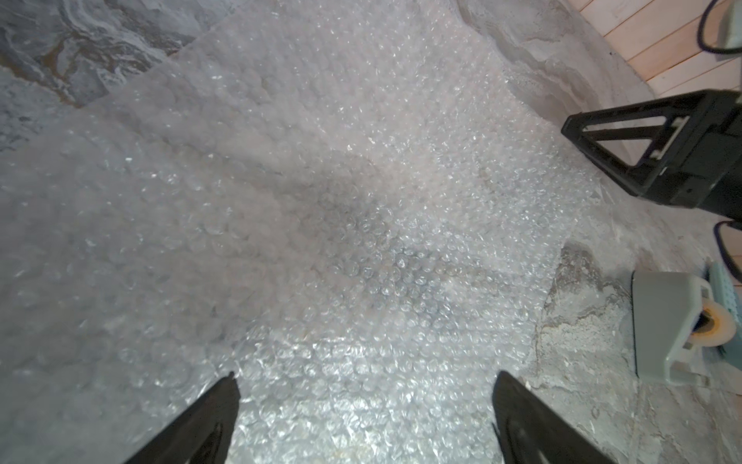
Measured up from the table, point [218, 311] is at 0.0 centimetres.
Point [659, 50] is 1.8 centimetres above the table.
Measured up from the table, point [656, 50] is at 1.6 centimetres.
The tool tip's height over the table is 6.5 centimetres.
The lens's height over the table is 15.7 centimetres.
